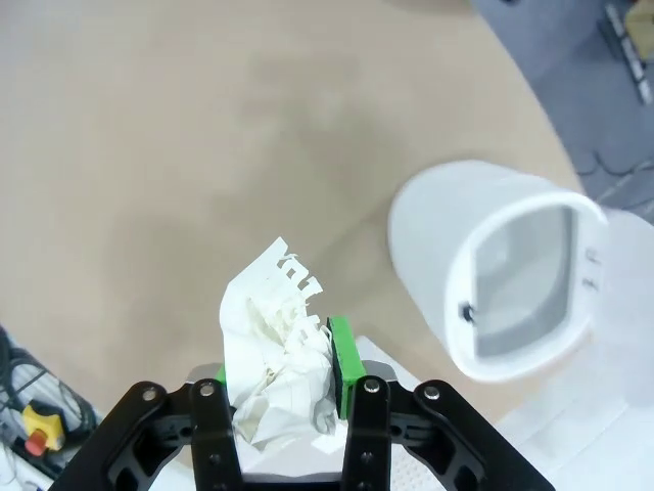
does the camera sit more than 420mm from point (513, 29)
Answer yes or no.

yes

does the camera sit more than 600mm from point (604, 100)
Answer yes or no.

yes

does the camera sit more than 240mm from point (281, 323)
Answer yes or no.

no

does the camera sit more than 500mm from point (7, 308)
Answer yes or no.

no

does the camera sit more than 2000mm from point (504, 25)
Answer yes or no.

no

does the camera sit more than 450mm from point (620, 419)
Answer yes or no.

yes

